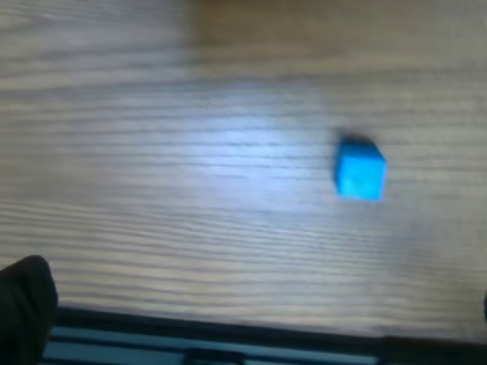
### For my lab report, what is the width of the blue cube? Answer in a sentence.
My estimate is 29 mm.

